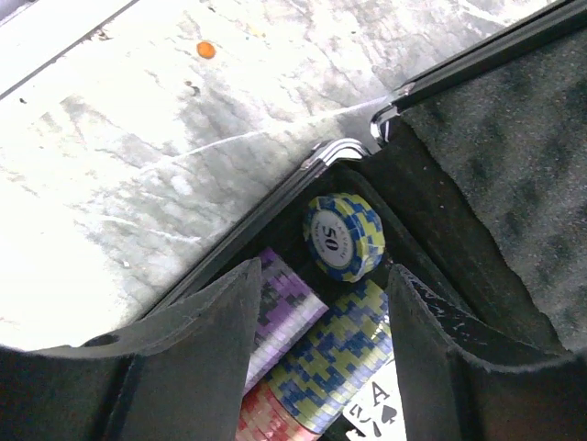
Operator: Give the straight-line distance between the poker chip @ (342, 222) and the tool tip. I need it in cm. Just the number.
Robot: 2.6
